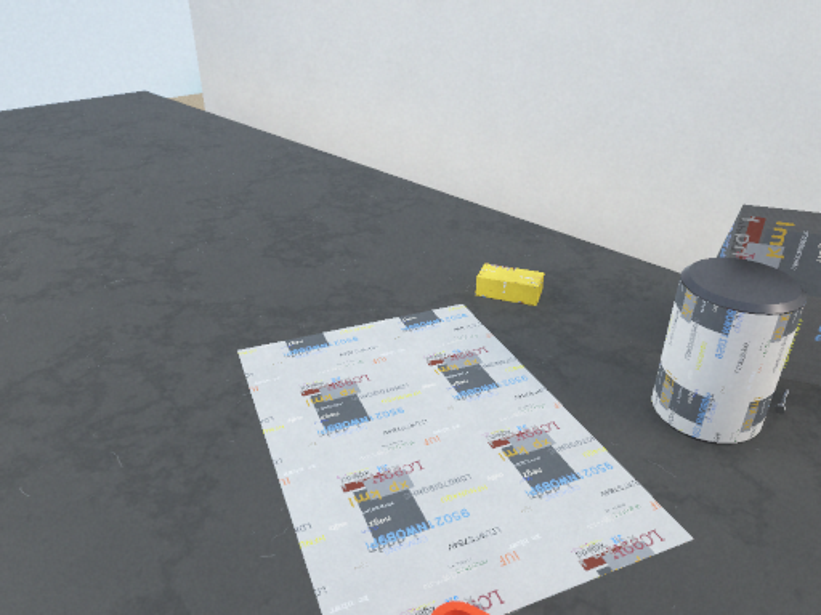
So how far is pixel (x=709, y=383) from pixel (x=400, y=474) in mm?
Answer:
208
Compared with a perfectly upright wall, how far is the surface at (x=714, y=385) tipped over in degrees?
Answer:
0
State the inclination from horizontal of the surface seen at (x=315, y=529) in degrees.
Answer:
0
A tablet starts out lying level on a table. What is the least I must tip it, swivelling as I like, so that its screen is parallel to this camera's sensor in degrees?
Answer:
60
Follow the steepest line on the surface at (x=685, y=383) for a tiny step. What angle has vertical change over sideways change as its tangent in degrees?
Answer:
90
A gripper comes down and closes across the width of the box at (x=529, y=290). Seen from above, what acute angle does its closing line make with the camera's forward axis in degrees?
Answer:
20
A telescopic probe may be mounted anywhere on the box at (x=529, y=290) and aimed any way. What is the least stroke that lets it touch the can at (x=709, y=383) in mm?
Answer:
147
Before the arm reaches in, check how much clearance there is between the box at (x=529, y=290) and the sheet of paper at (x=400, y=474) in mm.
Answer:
21
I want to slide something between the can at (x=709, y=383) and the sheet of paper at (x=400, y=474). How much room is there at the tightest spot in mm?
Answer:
53
